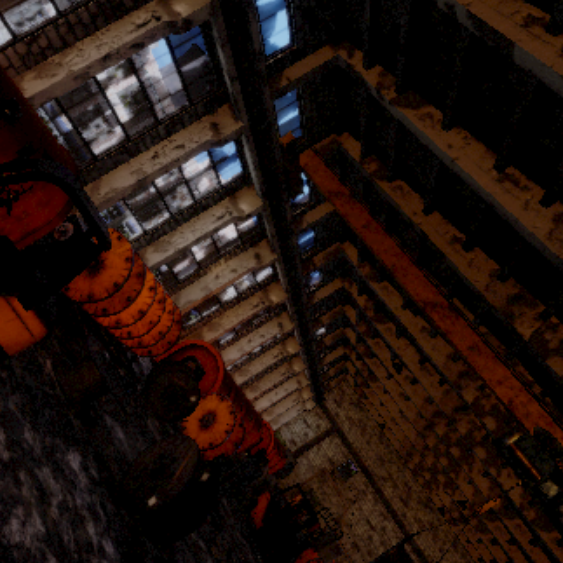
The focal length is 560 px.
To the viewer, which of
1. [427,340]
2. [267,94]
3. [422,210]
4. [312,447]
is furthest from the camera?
[312,447]

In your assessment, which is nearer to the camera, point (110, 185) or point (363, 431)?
point (110, 185)

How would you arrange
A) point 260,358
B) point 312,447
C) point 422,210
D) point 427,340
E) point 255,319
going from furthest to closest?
point 312,447, point 260,358, point 255,319, point 427,340, point 422,210

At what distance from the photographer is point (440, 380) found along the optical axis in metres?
29.7

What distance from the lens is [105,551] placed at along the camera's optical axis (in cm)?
810

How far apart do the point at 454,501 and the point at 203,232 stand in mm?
30135

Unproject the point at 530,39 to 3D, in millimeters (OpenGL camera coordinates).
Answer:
(4426, 4404, -10188)

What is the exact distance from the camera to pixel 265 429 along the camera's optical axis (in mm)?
37122

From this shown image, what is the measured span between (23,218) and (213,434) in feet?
38.5

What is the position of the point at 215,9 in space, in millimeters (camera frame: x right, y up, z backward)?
(-1493, 6151, -11806)

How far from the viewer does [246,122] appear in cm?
1563

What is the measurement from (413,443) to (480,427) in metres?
13.6

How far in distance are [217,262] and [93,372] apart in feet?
44.2

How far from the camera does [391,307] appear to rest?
89.7 feet

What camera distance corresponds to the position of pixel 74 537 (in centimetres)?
730

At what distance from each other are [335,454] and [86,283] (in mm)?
42407

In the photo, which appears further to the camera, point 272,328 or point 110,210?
point 110,210

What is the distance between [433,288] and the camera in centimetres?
1689

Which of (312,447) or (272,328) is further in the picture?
(312,447)

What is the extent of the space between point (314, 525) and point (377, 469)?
3093cm

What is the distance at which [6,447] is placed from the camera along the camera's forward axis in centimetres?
675

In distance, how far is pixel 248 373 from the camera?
118 ft

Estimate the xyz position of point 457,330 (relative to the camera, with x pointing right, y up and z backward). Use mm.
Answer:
(4700, -1201, -16387)
